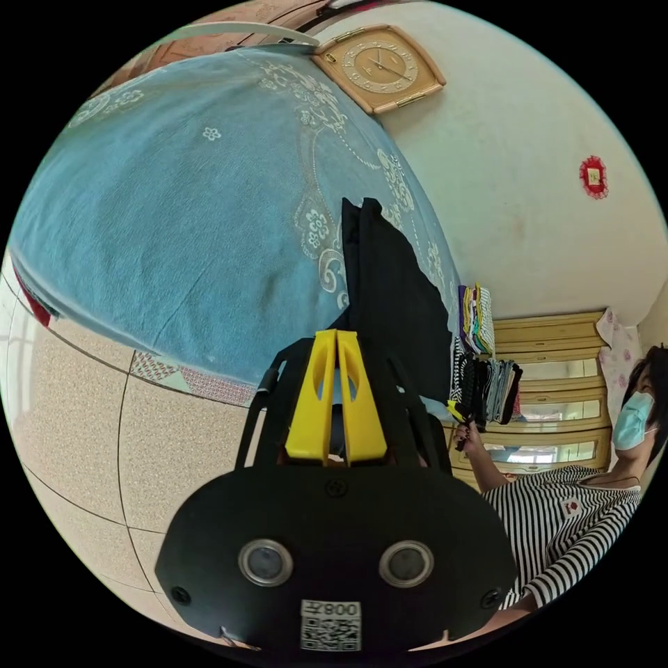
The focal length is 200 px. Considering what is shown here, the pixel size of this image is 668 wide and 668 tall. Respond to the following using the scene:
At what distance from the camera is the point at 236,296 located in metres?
0.149

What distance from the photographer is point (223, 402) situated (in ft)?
2.023

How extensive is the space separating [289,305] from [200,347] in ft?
0.307

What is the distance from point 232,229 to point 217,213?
21mm

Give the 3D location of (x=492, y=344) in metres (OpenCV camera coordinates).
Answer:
(1.103, 0.038, 1.123)

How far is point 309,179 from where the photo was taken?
8.61 inches

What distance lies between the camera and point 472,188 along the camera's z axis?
2.140 ft

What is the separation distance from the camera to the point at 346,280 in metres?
0.264

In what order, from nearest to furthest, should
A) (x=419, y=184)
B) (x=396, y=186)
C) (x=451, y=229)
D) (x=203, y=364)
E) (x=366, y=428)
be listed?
1. (x=366, y=428)
2. (x=203, y=364)
3. (x=396, y=186)
4. (x=419, y=184)
5. (x=451, y=229)

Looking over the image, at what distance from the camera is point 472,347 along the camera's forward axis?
1.163m

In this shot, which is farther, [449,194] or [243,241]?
[449,194]

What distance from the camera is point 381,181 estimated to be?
40.7cm

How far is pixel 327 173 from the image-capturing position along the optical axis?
0.247 m

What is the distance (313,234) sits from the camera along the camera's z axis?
218 millimetres

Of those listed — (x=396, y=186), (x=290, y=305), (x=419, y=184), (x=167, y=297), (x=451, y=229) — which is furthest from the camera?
(x=451, y=229)

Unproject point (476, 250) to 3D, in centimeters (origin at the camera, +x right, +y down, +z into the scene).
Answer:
(92.3, -58.0, 100.8)

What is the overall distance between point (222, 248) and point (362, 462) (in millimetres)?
177

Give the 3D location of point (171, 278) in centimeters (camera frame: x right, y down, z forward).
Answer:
(-12.1, -4.5, 10.9)

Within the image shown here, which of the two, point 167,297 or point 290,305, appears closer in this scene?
point 167,297

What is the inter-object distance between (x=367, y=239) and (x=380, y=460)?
1.011ft

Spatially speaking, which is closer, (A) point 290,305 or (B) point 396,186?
(A) point 290,305

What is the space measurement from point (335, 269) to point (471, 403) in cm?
118.5
